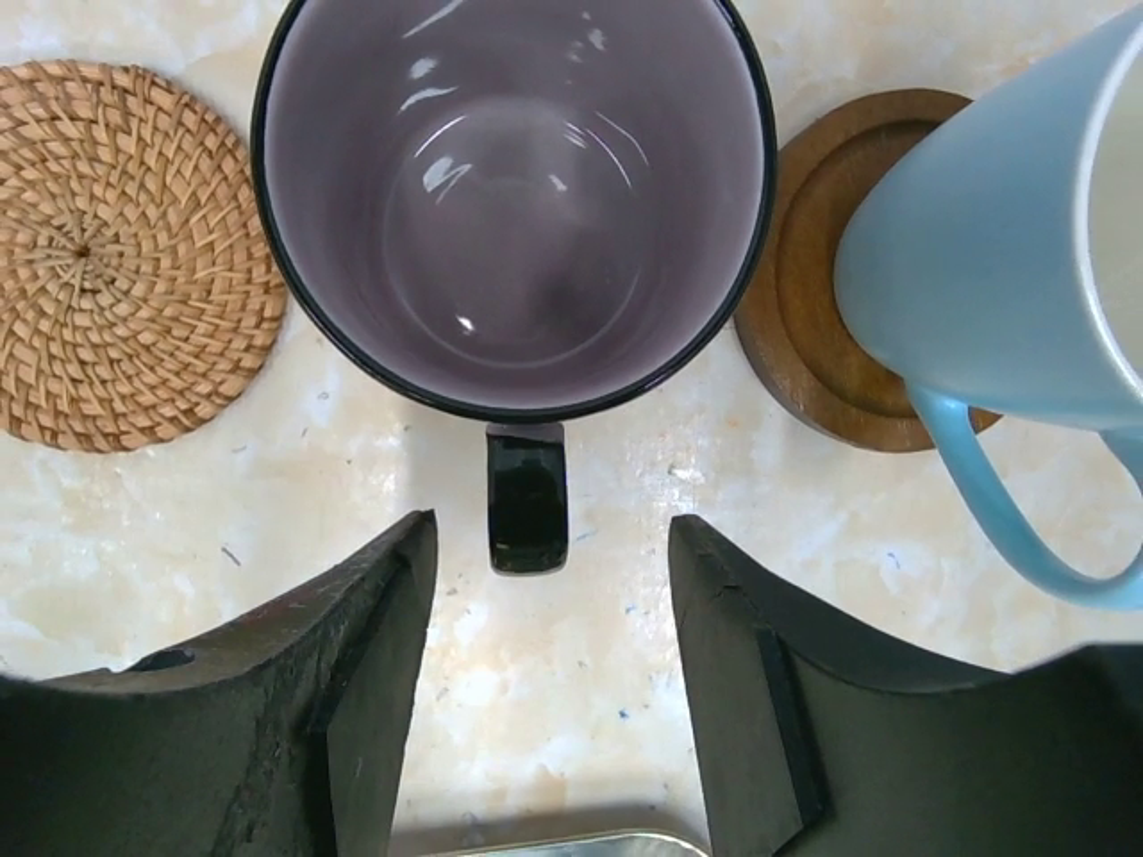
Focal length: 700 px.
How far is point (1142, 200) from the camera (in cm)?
16.2
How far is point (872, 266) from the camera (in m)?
0.19
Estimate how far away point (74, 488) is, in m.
0.20
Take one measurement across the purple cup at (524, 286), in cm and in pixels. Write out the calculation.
True size ≈ 7.8 cm
Edges: (290, 286), (745, 286)
Apparent size = 745 − 290 = 455 px
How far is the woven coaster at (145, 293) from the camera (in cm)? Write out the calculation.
True size ≈ 10.5 cm
Edges: (142, 70), (142, 443)
Apparent size = 443 − 70 = 373 px
Depth = focal length × true size / apparent size = 700 × 10.5 / 373 = 19.7 cm
